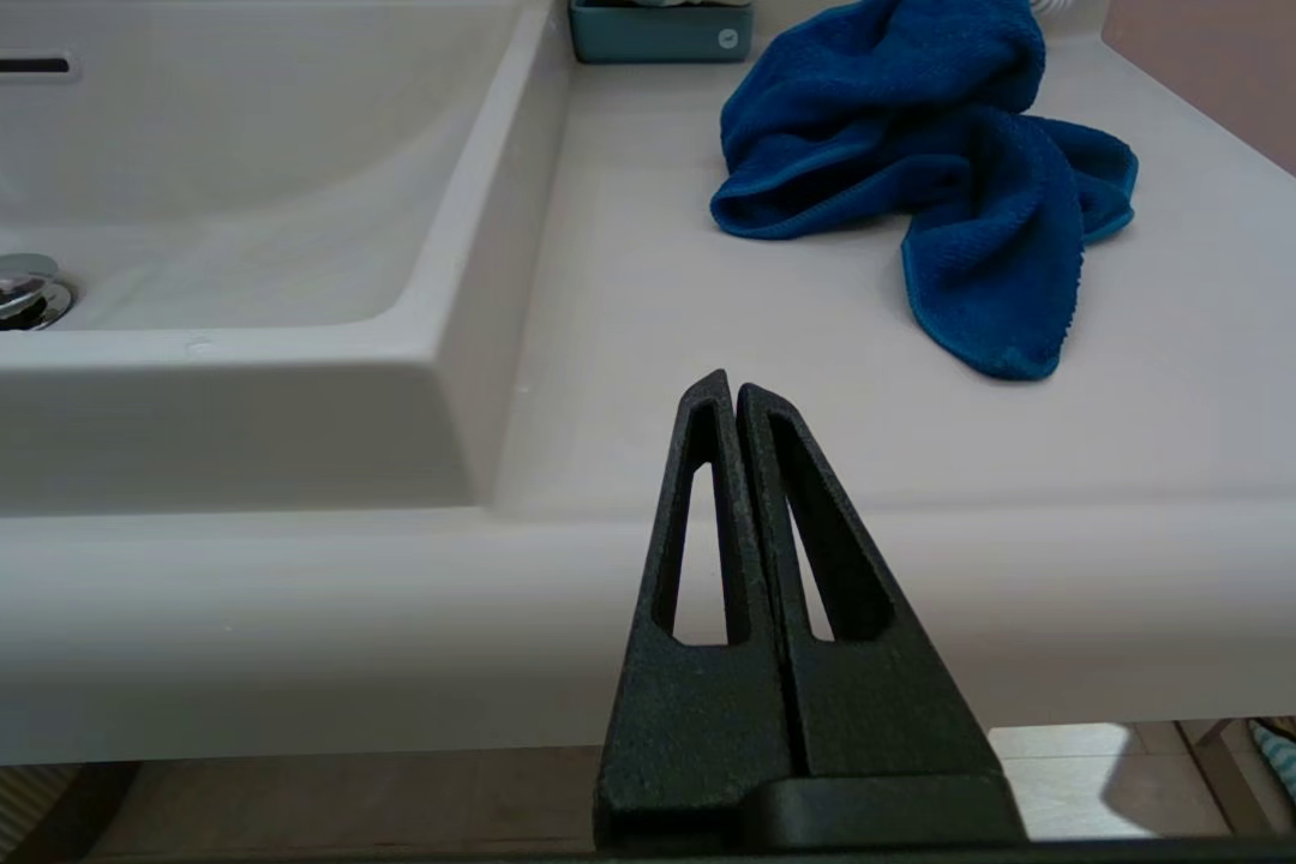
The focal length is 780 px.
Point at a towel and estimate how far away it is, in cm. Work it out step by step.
Pixel: (933, 155)
Opposite edges: (763, 53), (1102, 240)
Size in the image = sqrt((1102 - 763)**2 + (240 - 53)**2) = 387 px
Actual size ~ 17.5 cm
Distance from the camera = focal length * actual size / size in the image = 780 * 17.5 / 387 = 35.3 cm
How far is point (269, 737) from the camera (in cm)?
22.3
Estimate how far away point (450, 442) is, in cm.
21.3
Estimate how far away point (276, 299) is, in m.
0.395
